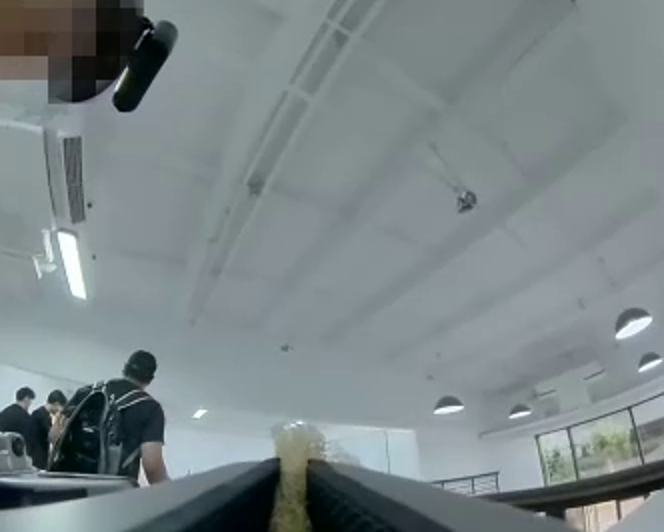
The depth of the spot at pixel <531, 107> is 2.5 m.
Along the camera's viewing axis, the spot at pixel <451, 165> is 3.0 m out.
The scene depth at the spot at pixel <269, 317> is 4.9 m.
